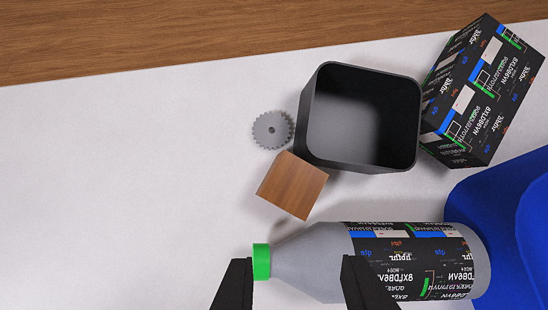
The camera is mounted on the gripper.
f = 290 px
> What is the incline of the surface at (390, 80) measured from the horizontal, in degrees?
90
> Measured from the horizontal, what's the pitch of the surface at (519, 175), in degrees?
90
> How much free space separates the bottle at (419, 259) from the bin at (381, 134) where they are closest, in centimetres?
4.4
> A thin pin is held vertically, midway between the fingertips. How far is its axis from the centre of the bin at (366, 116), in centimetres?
12.6
